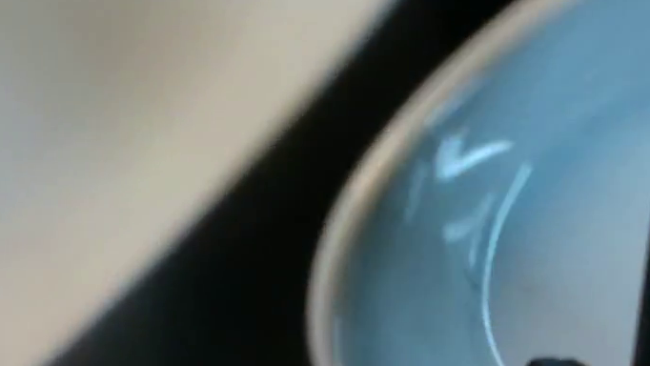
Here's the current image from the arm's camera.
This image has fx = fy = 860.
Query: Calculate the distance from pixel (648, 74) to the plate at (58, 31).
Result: 10.7 cm
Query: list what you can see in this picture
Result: a shiny blue-grey dish with a beige rim, a blurry beige surface, a black area between them, and some dark bits at the lower right edge.
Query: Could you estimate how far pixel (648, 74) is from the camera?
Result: 16.2 cm
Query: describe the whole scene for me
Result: it's a blurry close-up with part of a glossy blue-grey round dish on the right, its pale rim curving through the frame and light reflecting off the glaze. a dark band runs diagonally beside it, and a smooth, out-of-focus beige surface fills the upper left. small dark shapes poke in at the lower right edge.
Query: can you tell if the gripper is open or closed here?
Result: no, too little of the gripper is visible to tell whether it's open or closed.
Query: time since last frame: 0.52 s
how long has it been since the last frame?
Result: it's been 0.52 s since the last frame.
